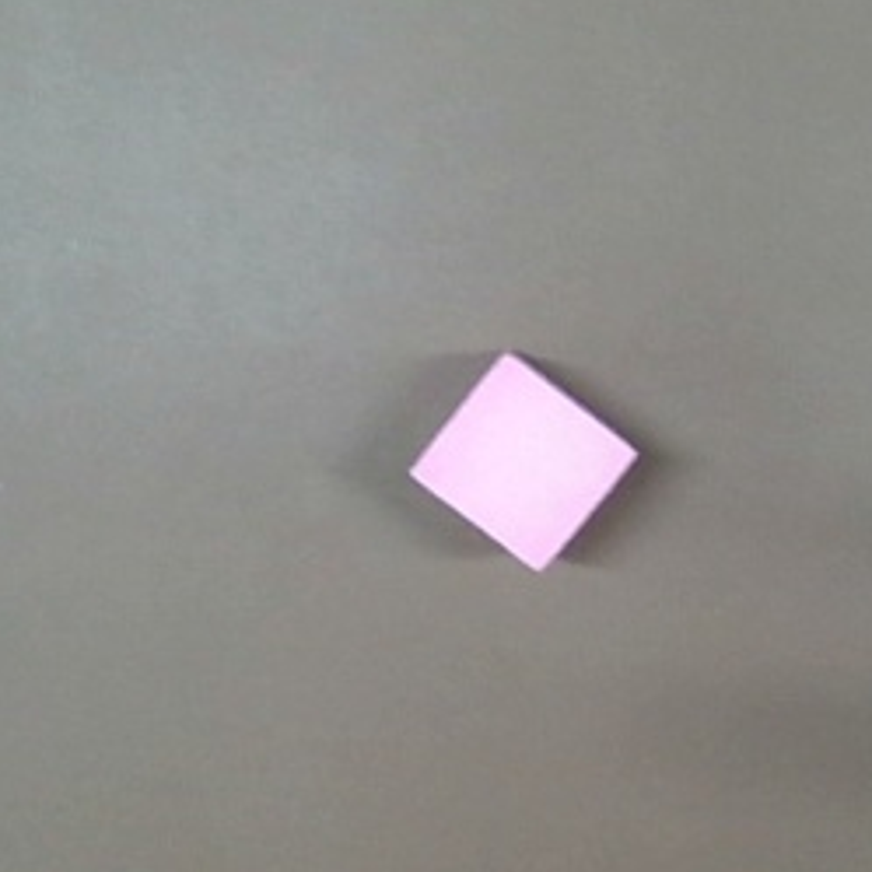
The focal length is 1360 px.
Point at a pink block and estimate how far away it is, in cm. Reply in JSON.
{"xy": [520, 460], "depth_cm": 51.9}
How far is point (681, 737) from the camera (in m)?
0.597
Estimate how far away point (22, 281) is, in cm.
57.0
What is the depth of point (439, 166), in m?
0.561
